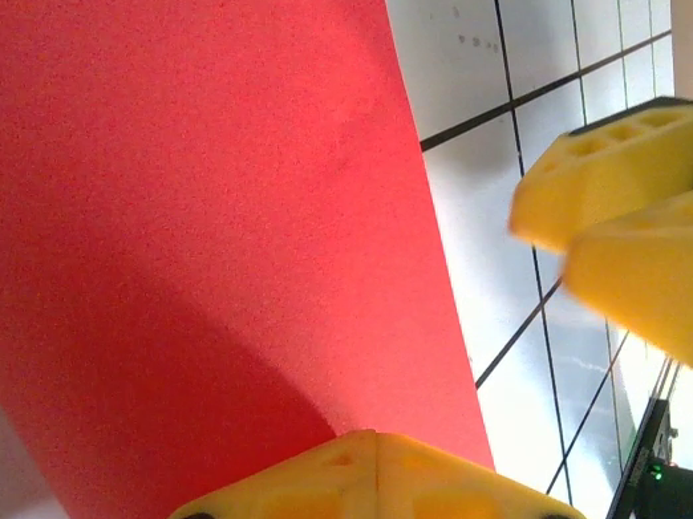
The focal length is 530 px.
What's the range from the camera to pixel (25,321)? Answer in cm. Format: JSON
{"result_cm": 9.0}
Please identify which of pixel (89,479) and pixel (664,74) is nearest the camera. Format: JSON
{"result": "pixel (89,479)"}
Which is closest to the camera between pixel (635,441) and pixel (295,158)? Format: JSON
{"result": "pixel (295,158)"}
Work out how far pixel (529,56) is from the camera's viewpoint. Answer in cm. Format: JSON
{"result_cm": 24.7}
What's the distance from my viewpoint to pixel (138,364)? Answer in cm. Format: JSON
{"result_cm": 10.5}
